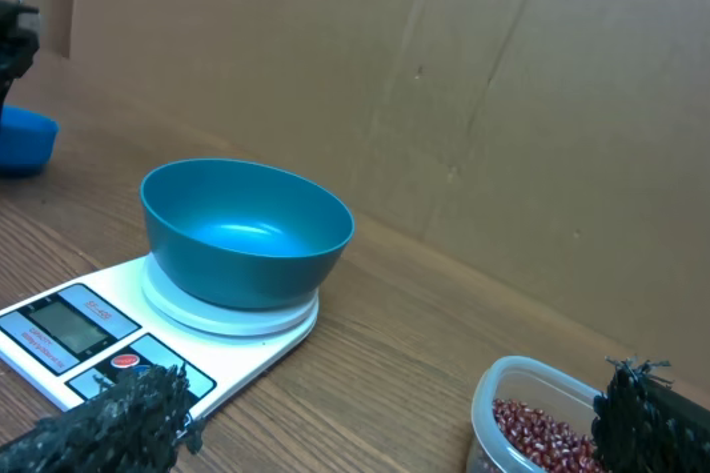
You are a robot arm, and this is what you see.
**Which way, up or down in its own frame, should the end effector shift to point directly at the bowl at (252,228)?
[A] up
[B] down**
[B] down

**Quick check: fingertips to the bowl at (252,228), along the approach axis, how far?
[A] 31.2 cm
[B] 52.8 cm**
[A] 31.2 cm

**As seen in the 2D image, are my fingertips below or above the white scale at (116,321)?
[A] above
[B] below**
[B] below

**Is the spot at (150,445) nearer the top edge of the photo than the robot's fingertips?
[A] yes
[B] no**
[B] no

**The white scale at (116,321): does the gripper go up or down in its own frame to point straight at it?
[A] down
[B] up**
[A] down

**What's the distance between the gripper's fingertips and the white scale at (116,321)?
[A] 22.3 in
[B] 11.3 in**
[B] 11.3 in

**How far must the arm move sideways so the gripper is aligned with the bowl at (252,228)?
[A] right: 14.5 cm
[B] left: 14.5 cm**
[B] left: 14.5 cm

